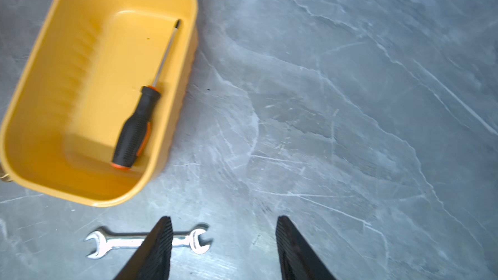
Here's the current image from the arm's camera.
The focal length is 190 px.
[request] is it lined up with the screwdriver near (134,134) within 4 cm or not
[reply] No.
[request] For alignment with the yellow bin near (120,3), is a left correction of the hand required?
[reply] Yes.
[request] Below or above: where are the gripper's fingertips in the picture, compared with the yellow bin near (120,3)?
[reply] Below.
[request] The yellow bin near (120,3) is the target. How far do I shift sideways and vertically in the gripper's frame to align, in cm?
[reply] 15.0 cm left, then 10.5 cm up.
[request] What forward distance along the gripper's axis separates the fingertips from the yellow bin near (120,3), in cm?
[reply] ~24.5 cm.
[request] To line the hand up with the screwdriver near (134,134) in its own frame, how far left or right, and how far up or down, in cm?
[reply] 10.7 cm left, then 2.4 cm down.
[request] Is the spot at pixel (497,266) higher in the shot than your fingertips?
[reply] No.
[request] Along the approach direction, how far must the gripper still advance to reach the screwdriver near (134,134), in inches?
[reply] ~5.0 in.
